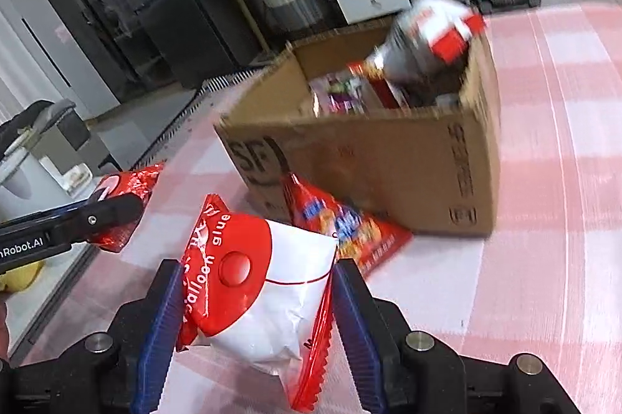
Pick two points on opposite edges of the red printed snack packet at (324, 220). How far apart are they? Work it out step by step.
Real size: about 8.3 cm
Opposite edges: (287, 203), (391, 253)
Size in the image = sqrt((391 - 287)^2 + (253 - 203)^2) = 115 px
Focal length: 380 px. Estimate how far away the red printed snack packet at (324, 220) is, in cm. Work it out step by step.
Depth = focal length * real size / size in the image = 380 * 8.3 / 115 = 27.4 cm
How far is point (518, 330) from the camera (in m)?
0.173
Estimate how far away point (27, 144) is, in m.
1.226
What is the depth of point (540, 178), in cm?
23.8
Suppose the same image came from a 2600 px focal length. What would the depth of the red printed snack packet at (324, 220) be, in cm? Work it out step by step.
Depth = focal length * real size / size in the image = 2600 * 8.3 / 115 = 187.7 cm
